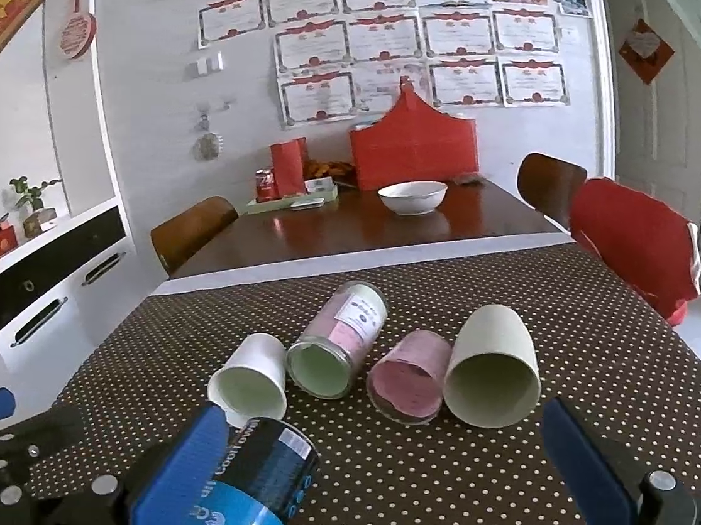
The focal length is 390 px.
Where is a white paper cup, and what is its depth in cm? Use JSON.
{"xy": [248, 387], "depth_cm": 35.0}
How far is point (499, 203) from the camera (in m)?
0.945
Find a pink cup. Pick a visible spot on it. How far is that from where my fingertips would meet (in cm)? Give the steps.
Where the fingertips would meet: at (388, 399), depth ≈ 12.9 cm
Pink cup: at (405, 382), depth ≈ 34.6 cm
Ahead = object depth - fingertip depth = 34.6 - 12.9 = 21.7 cm
Right of the fingertips ≈ 1.7 cm
Down from the fingertips ≈ 4.5 cm
Straight-line distance = √(ahead² + right² + down²) = √(21.7² + 1.7² + 4.5²) = 22.2 cm
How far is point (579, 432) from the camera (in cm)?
8.6
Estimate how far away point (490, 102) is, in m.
1.308
